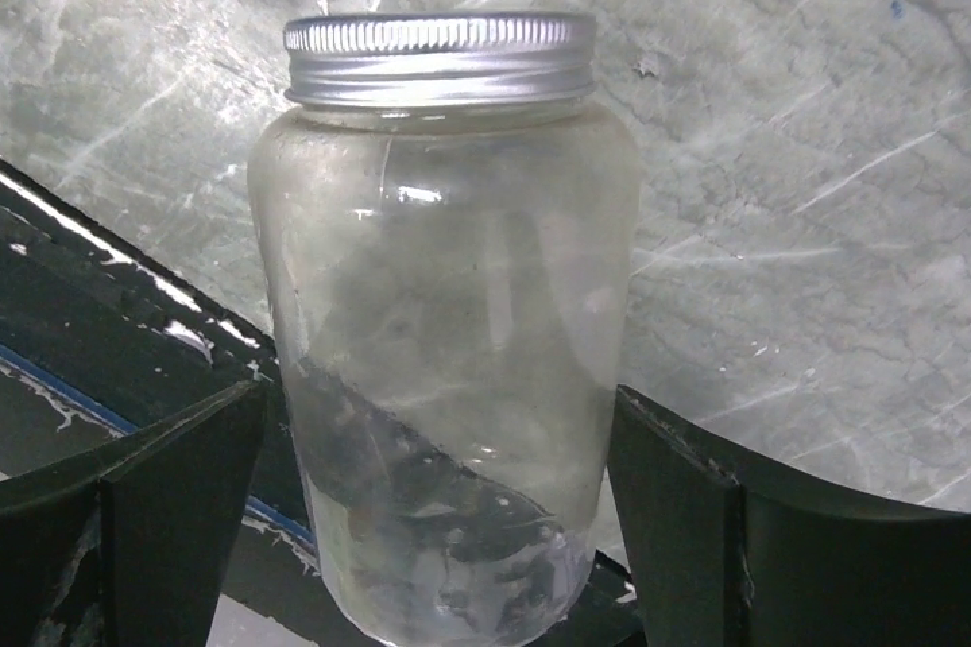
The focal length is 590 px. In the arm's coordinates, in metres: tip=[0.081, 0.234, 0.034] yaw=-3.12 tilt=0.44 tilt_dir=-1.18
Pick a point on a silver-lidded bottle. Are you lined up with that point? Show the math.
Silver-lidded bottle: at (447, 167)
Going straight down, the gripper lands at: (433, 394)
Error right in the image ≈ 0.009 m
Error up in the image ≈ 0.063 m
Image right, in the arm's axes = (cos(yaw), sin(yaw)) = (cos(-3.12), sin(-3.12)) = (-1.000, -0.022)
Image up, in the arm's axes = (-sin(yaw), cos(yaw)) = (0.022, -1.000)
Move = error right * image right + error up * image up = 0.009 * (-1.000, -0.022) + 0.063 * (0.022, -1.000) = (-0.008, -0.063) m
Target = tip + move = (0.081, 0.234) + (-0.008, -0.063) = (0.073, 0.171) m
Distance to move = sqrt((-0.008)^2 + (-0.063)^2) = 0.064 m
Lined up (within 0.02 m)? 0.064 >= 0.02, so no
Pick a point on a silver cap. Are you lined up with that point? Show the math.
Silver cap: at (407, 59)
Going straight down, the gripper lands at: (433, 394)
Error right in the image ≈ 0.005 m, ignoring height (the point only appears left of the landing spot because of the viewpoint)
Error up in the image ≈ 0.080 m
Image right, in the arm's axes = (cos(yaw), sin(yaw)) = (cos(-3.12), sin(-3.12)) = (-1.000, -0.022)
Image up, in the arm's axes = (-sin(yaw), cos(yaw)) = (0.022, -1.000)
Move = error right * image right + error up * image up = 0.005 * (-1.000, -0.022) + 0.080 * (0.022, -1.000) = (-0.003, -0.080) m
Target = tip + move = (0.081, 0.234) + (-0.003, -0.080) = (0.078, 0.154) m
Distance to move = sqrt((-0.003)^2 + (-0.080)^2) = 0.080 m
Lined up (within 0.02 m)? 0.080 >= 0.02, so no
